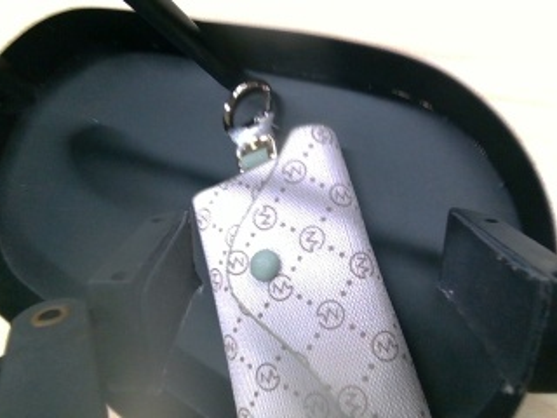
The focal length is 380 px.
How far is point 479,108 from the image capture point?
11.2 centimetres

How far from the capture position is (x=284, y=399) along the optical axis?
119 millimetres

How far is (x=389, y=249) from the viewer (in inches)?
5.35

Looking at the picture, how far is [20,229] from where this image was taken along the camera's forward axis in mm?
222

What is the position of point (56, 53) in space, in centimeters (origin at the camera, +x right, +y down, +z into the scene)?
(-13.2, -9.3, 22.5)

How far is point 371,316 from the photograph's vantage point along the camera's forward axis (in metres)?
0.11

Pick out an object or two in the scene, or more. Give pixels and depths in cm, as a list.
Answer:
- matt black oval tray [39,201]: 22.0 cm
- pale lilac pouch [308,295]: 11.7 cm

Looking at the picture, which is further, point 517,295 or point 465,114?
point 465,114

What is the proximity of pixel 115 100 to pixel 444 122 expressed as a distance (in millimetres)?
172

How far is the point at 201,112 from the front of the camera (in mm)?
185

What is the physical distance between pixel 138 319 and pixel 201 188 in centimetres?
11.2

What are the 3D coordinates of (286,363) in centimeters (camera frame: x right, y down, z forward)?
(0.3, 4.9, 11.9)

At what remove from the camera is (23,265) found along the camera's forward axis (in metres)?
0.21

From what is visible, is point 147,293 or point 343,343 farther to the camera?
point 343,343

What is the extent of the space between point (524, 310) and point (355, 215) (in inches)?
2.43

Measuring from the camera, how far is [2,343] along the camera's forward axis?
20.8 cm

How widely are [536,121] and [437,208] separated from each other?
4.5cm
